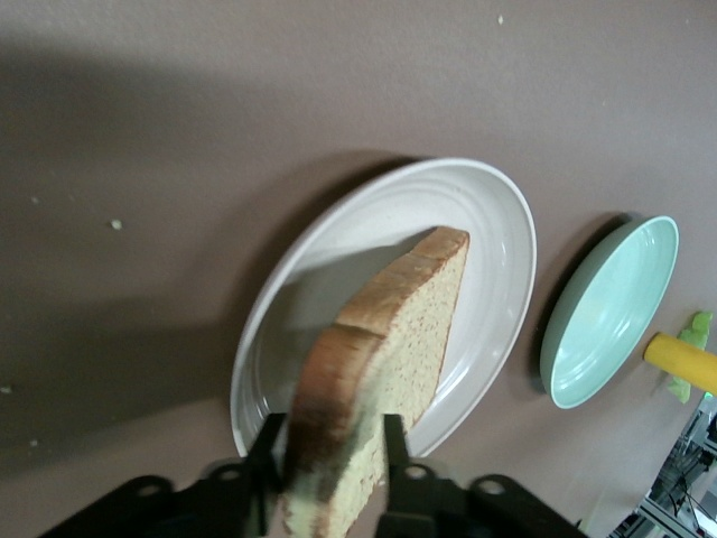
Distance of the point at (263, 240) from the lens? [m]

0.186 m

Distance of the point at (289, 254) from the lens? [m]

0.176 m

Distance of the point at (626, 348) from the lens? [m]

0.476 m

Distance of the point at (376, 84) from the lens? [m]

0.186 m

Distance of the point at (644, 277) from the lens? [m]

0.449 m

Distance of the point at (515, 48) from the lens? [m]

0.225 m

